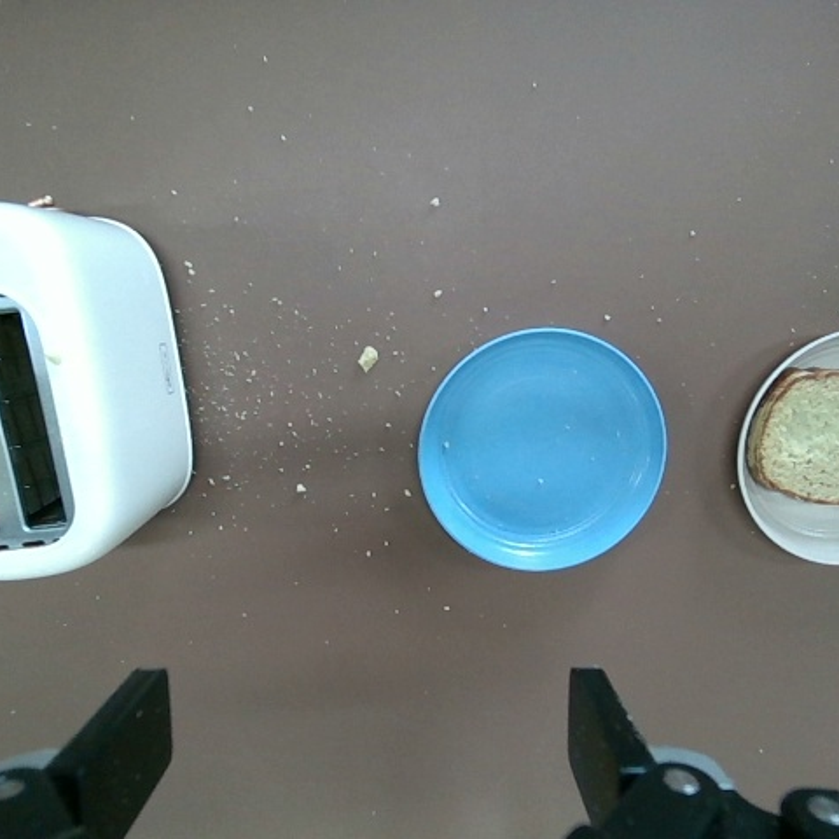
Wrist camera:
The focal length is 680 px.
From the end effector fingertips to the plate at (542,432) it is 41 centimeters.
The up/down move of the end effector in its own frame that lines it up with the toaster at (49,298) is 12 centimeters up.
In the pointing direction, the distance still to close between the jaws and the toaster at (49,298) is 22 centimeters.
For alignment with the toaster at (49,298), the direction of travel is left.
